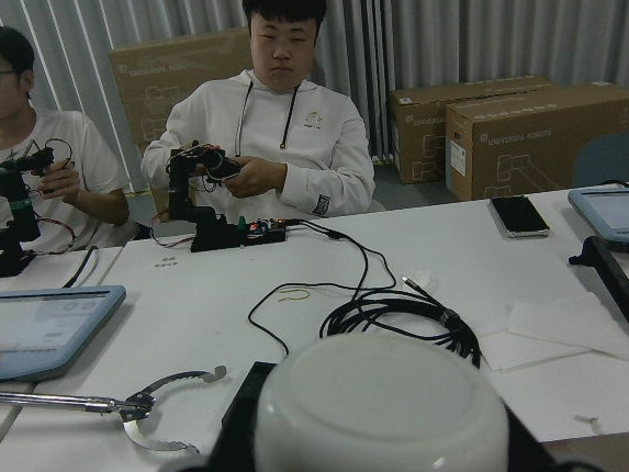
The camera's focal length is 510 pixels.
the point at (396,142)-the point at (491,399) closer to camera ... The point at (491,399).
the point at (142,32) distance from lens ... 301.7 centimetres.
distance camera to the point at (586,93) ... 264.0 centimetres.
